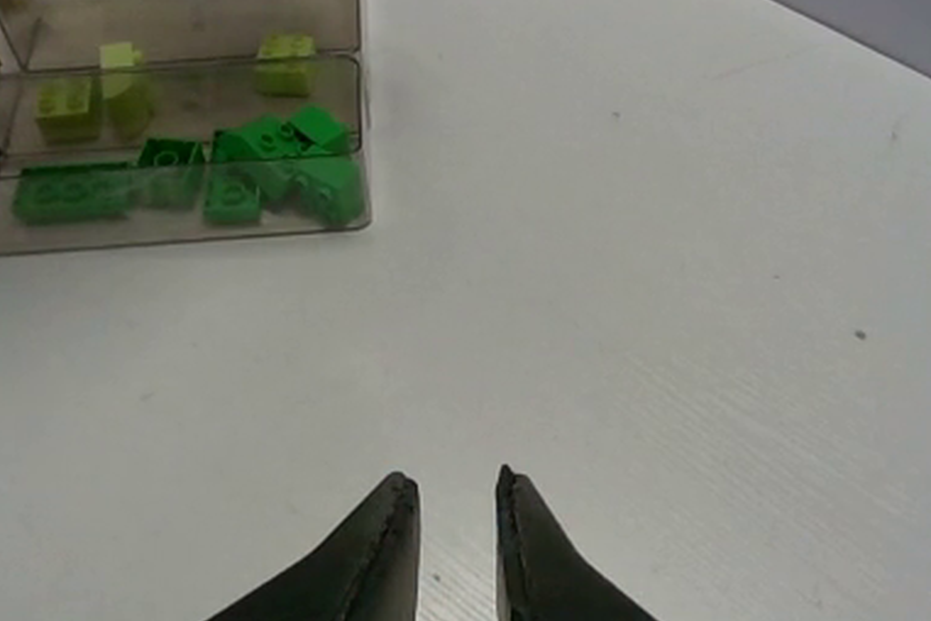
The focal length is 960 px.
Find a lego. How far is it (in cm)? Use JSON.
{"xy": [282, 57], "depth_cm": 59.6}
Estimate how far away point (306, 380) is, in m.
0.494
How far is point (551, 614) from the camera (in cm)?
9.0
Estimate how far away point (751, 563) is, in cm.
44.3
